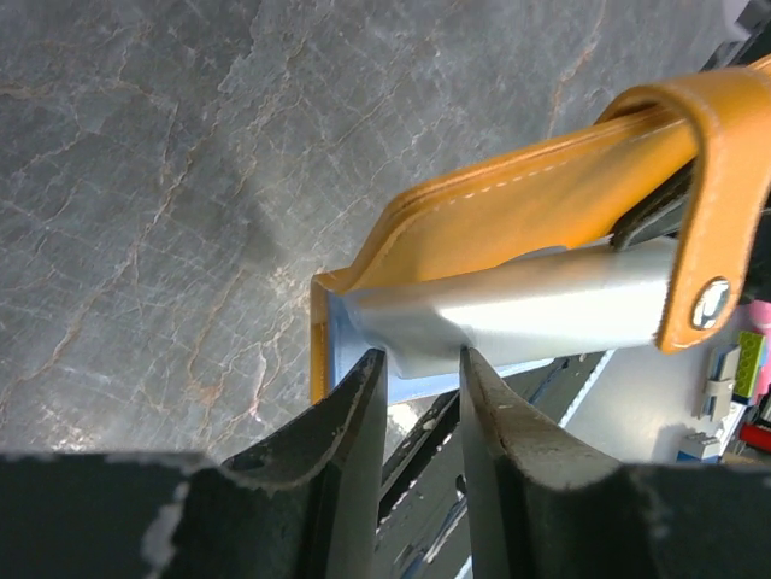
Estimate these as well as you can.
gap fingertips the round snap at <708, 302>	8.1 cm
